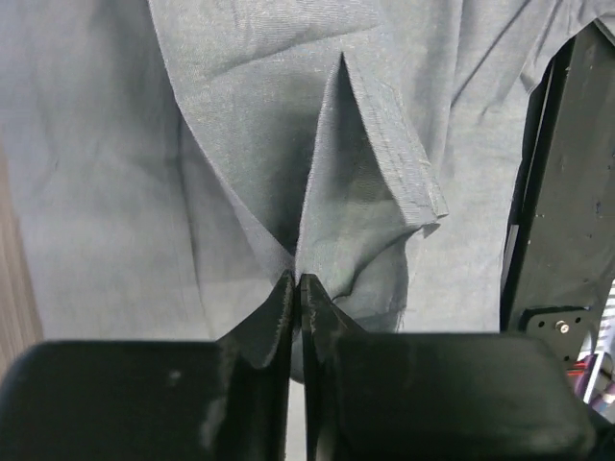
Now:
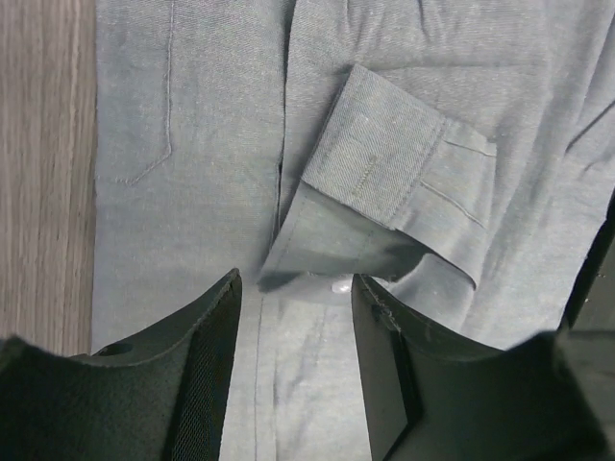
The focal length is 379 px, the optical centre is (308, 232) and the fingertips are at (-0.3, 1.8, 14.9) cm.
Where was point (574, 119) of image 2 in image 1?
[451, 68]
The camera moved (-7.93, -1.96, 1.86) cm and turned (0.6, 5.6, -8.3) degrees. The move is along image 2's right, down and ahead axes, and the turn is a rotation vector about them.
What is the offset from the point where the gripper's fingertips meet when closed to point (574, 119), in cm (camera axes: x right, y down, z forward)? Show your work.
In image 1: (451, 68)
Lens distortion: small
Corrected for the turn = (451, 68) rotated by (-0.6, -5.6, 8.3) degrees = (430, 97)
Shift in x = 430 - 574 = -144 px
Pixels from centre = 430 - 308 = 122 px
Depth = (focal length × move right - pixels from centre × move ahead) / shift = (379 × (-7.93) - 122 × 1.86) / (-144) = (-3005.47 - 226.92) / (-144) = -3232.39 / (-144) = 22.4 cm
Right of the camera ≈ 15.9 cm
Down from the camera ≈ -6.8 cm
Offset = (right, down, depth) - fingertips = (15.9, -6.8, 22.4) - (-0.3, 1.8, 14.9) = (16.2, -8.6, 7.5) cm
If I closed now, would that point be between the fingertips? no
